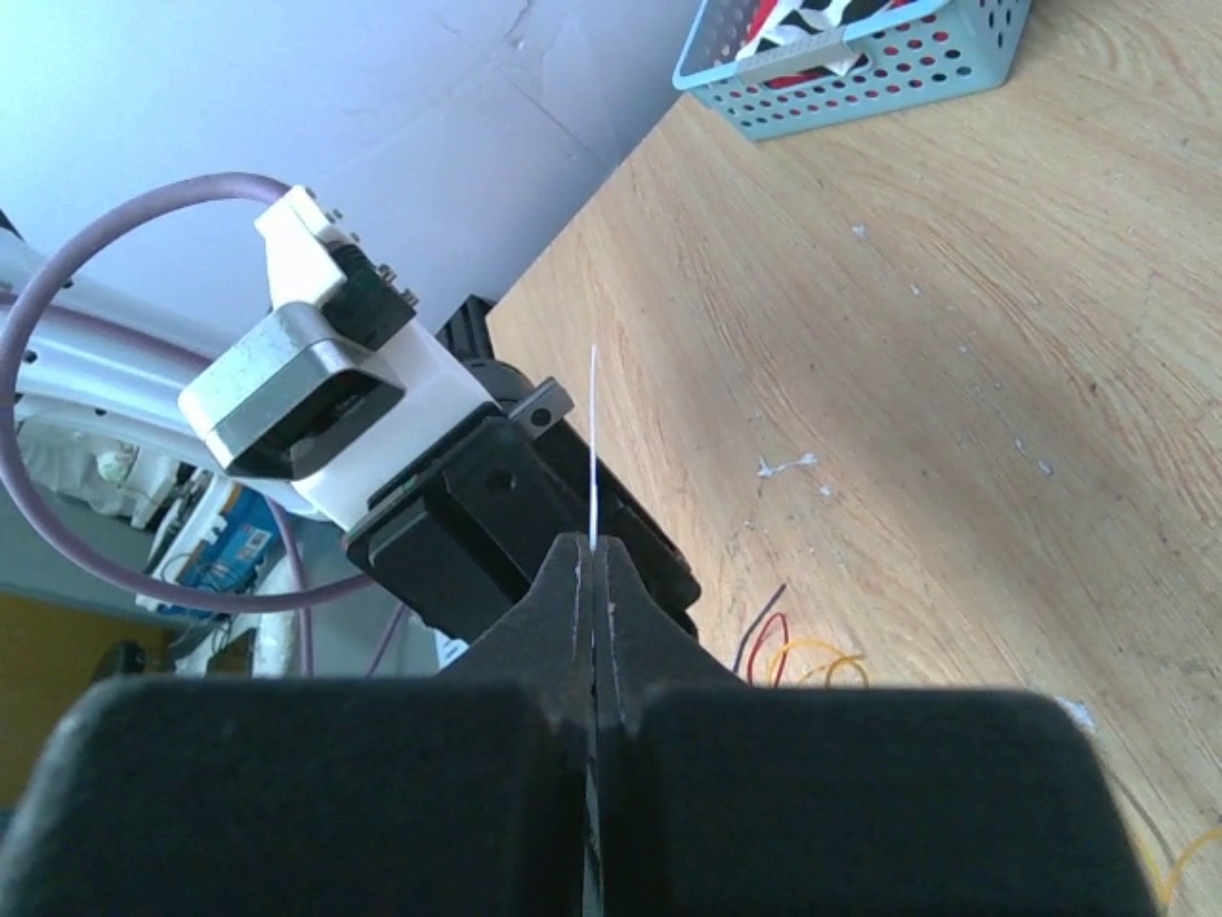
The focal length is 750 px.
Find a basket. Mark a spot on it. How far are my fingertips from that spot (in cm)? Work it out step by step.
Where the fingertips would meet: at (586, 554), depth ≈ 14.9 cm
Basket: at (930, 48), depth ≈ 41.4 cm
Forward = object depth − fingertip depth = 41.4 − 14.9 = 26.5 cm
Right of the fingertips ≈ 18.2 cm
Down from the fingertips ≈ -24.9 cm
Straight-line distance = √(forward² + right² + down²) = √(26.5² + 18.2² + (-24.9)²) = 40.7 cm
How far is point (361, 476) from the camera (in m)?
0.214
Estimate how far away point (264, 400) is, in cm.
17.4
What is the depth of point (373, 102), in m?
0.671
